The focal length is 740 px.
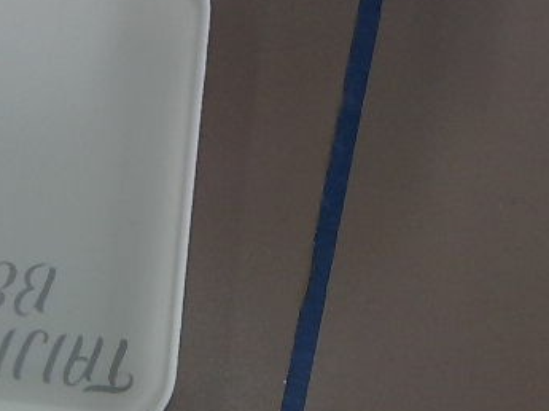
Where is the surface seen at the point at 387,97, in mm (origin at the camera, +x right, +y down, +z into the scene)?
(50, -48, 329)

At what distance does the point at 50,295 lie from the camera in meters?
0.331

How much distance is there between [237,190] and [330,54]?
73 mm

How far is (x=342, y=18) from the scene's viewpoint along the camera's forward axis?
32.3 cm

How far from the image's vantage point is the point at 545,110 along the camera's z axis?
0.334m

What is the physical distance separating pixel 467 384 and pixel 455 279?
1.90 inches

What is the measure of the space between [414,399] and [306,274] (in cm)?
7.5

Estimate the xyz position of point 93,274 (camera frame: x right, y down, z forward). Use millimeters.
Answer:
(-82, 31, 331)

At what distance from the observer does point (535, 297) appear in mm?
345

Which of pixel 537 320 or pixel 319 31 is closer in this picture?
pixel 319 31

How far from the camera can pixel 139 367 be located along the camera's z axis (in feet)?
1.107

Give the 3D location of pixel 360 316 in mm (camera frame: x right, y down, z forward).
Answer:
(38, 49, 342)

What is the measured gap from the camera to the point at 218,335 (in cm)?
33.9

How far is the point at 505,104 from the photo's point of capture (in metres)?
0.333

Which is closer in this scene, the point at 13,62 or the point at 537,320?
the point at 13,62

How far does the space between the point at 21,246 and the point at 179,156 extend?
0.269ft

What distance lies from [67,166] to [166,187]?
0.045 metres

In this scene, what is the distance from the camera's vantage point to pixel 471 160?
0.335m

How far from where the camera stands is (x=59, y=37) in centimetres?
31.6

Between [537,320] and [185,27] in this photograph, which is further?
[537,320]

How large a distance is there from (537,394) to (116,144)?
22.1cm
